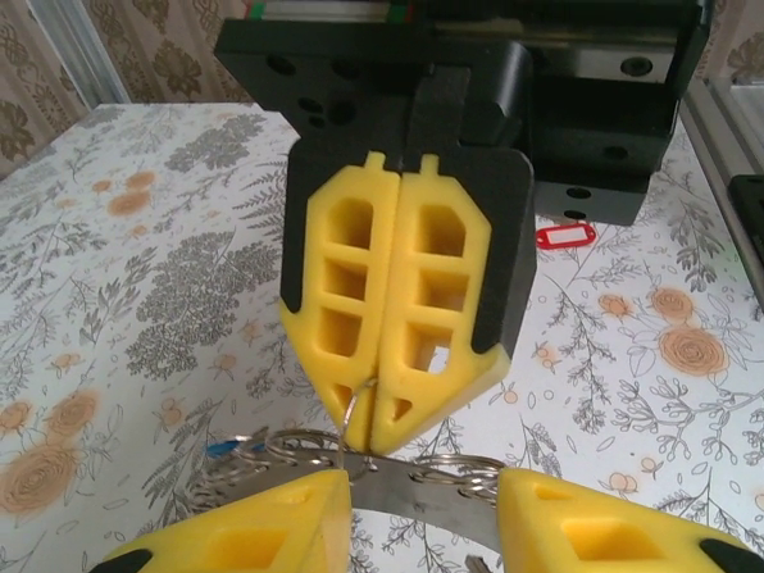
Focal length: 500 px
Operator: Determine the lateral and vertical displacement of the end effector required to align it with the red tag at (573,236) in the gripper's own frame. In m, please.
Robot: 0.122 right and 0.049 down
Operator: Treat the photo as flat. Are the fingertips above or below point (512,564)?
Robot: above
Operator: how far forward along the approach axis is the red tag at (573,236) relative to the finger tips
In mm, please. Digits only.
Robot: 309
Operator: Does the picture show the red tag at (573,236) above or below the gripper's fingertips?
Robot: above
